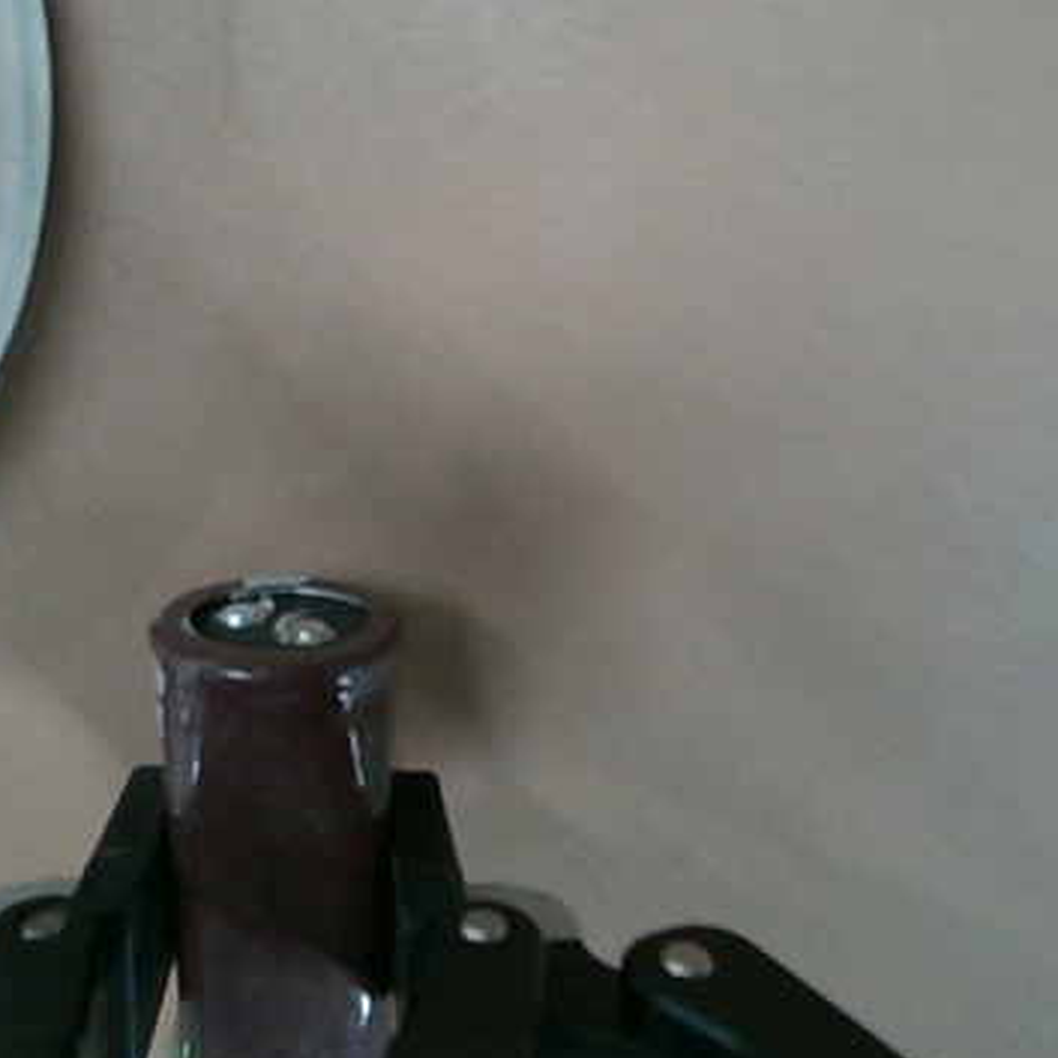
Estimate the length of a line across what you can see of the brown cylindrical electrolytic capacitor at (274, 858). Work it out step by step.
Actual span ≈ 2.5 cm
Edge pixels: (175, 858), (388, 858)
Span in pixels = 388 − 175 = 213 px
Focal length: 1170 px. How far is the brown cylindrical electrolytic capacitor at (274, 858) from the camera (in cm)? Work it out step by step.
Depth = focal length × actual span ÷ span in pixels = 1170 × 2.5 ÷ 213 = 13.7 cm
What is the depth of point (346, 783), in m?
0.131
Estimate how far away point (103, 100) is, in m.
0.154
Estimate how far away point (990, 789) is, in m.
0.150
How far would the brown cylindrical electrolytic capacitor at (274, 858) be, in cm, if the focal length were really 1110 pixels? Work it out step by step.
Depth = focal length × actual span ÷ span in pixels = 1110 × 2.5 ÷ 213 = 13.0 cm
